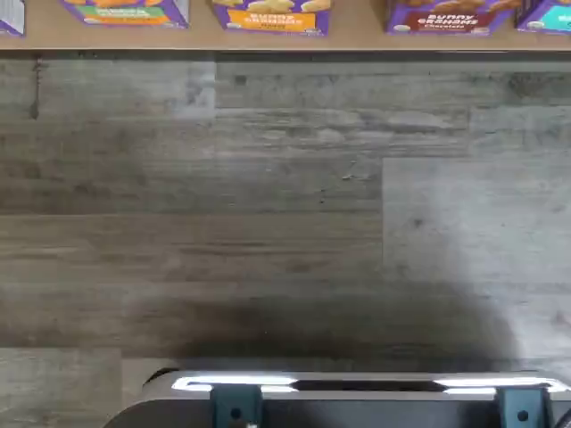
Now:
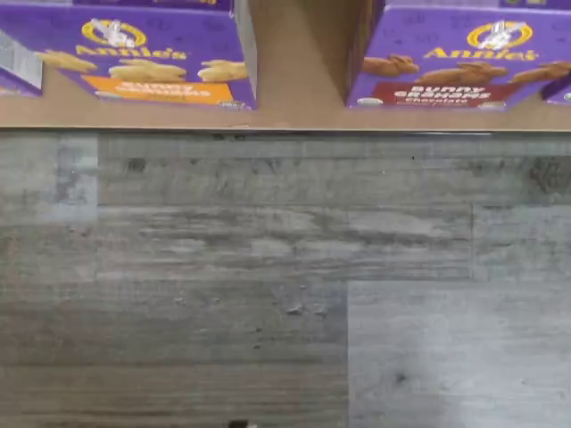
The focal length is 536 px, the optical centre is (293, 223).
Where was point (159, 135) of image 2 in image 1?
[255, 59]
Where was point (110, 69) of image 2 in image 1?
[249, 4]
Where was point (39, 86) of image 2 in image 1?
[187, 21]
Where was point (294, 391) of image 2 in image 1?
[346, 231]
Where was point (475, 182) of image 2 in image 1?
[472, 90]
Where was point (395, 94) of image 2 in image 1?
[418, 21]
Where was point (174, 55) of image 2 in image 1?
out of view
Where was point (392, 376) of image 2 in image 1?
[412, 221]
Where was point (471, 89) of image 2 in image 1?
[465, 17]
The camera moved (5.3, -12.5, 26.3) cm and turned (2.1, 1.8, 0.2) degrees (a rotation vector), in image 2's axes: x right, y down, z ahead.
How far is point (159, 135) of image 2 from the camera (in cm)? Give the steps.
Match in image 1: (255, 59)
Lens distortion: small
Corrected for the turn = (255, 59) rotated by (-2.1, -1.8, -0.2) degrees = (238, 80)
Disparity in x = 238 - 159 = 79 px
Pixels from centre = 238 - 293 = -55 px
Depth = (focal length × move right - pixels from centre × move ahead) / disparity = (536 × 5.3 - (-55) × 26.3) / 79 = (2840.8 - (-1446.5)) / 79 = 4287.3 / 79 = 54.3 cm
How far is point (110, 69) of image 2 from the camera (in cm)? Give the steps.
Match in image 1: (249, 4)
Lens distortion: small
Corrected for the turn = (249, 4) rotated by (-2.1, -1.8, -0.2) degrees = (232, 26)
Disparity in x = 232 - 110 = 122 px
Pixels from centre = 232 - 293 = -61 px
Depth = (focal length × move right - pixels from centre × move ahead) / disparity = (536 × 5.3 - (-61) × 26.3) / 122 = (2840.8 - (-1604.3)) / 122 = 4445.1 / 122 = 36.4 cm
